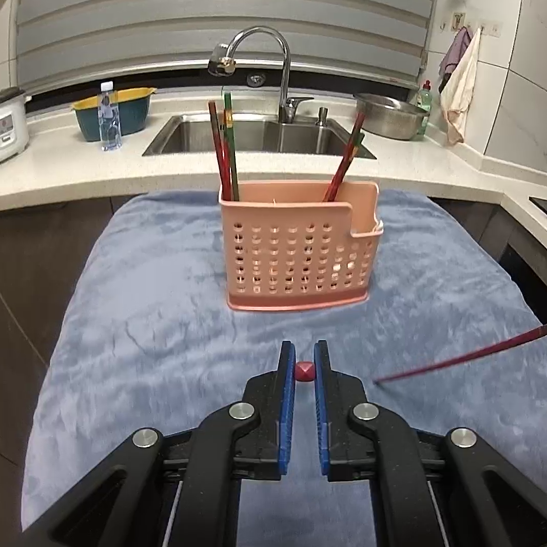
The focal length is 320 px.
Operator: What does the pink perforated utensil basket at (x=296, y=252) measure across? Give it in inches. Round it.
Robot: Somewhere near 7 in.
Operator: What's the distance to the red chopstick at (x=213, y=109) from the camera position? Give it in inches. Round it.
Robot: 12 in or so.
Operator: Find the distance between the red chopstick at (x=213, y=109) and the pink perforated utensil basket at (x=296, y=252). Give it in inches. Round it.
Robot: Approximately 7 in.
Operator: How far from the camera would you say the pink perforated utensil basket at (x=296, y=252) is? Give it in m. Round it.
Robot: The camera is 0.35 m from the pink perforated utensil basket at (x=296, y=252).
